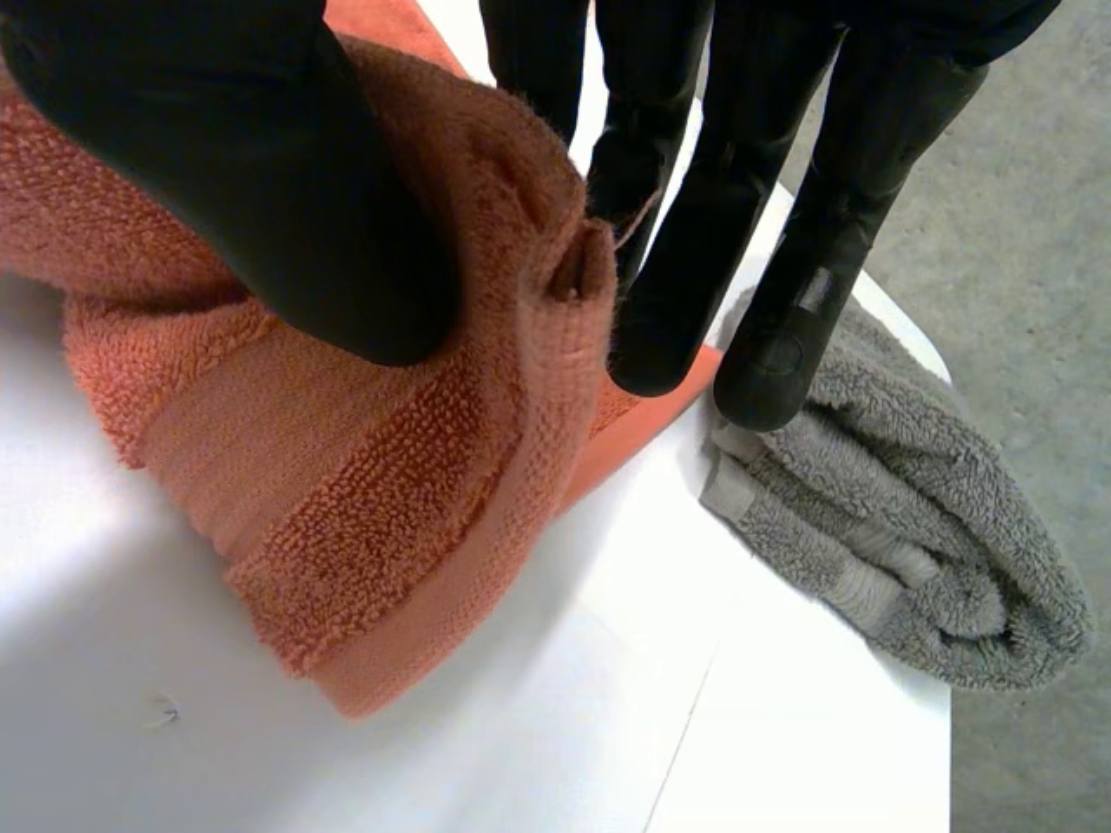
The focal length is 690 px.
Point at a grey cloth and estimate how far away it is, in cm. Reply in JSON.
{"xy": [877, 502], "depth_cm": 27.1}
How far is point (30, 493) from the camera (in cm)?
15.6
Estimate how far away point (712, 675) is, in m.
0.245
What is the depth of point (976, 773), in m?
0.865
